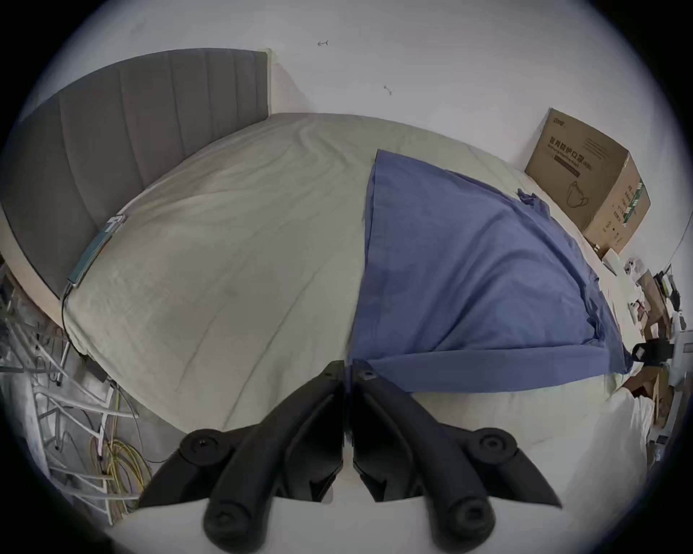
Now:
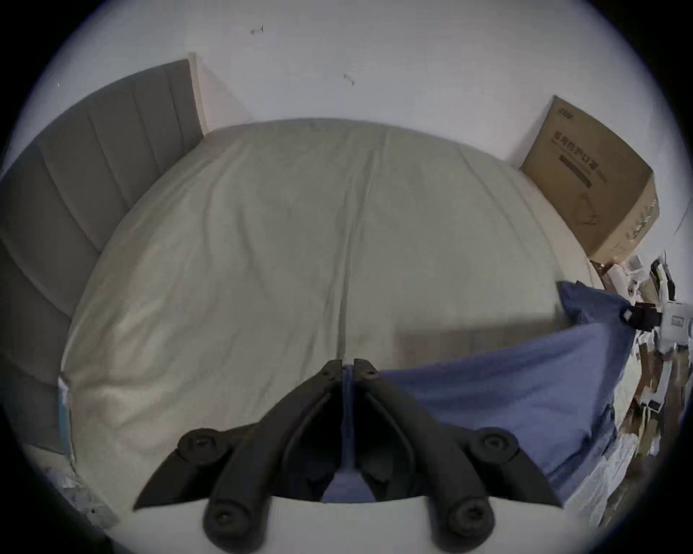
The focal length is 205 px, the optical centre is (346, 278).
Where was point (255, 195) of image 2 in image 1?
[329, 137]
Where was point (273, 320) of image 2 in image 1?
[349, 170]
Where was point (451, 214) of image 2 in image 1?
[455, 165]
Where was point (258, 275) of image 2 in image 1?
[338, 158]
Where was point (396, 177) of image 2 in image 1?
[419, 146]
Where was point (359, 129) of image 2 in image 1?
[393, 125]
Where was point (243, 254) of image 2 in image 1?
[327, 152]
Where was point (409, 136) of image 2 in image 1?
[430, 134]
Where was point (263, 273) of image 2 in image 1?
[342, 158]
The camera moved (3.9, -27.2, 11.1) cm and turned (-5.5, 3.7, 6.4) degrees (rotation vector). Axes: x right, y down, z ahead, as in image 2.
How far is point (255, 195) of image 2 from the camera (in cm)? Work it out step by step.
Match in image 1: (329, 137)
Lens distortion: too large to triangulate
Estimated depth: about 32.1 cm
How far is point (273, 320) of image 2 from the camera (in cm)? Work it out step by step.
Match in image 1: (349, 170)
Lens distortion: too large to triangulate
Estimated depth: about 20.9 cm
